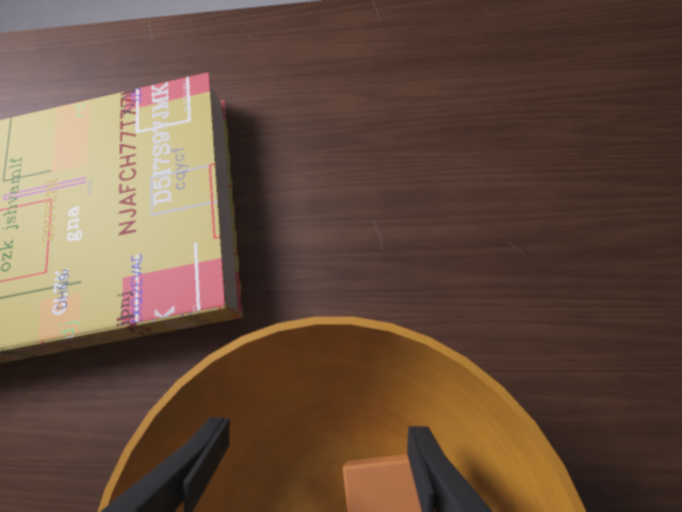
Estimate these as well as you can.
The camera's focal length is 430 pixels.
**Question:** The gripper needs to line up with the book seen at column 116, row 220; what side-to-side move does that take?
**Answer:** 11.0 centimeters to the left

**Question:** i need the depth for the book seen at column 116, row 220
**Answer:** 22.3 centimeters

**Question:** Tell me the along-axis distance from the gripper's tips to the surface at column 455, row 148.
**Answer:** 8.2 centimeters

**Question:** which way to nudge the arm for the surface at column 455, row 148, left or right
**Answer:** right

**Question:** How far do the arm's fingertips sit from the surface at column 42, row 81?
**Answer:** 30.5 centimeters

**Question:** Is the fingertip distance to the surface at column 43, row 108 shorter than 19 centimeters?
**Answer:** no

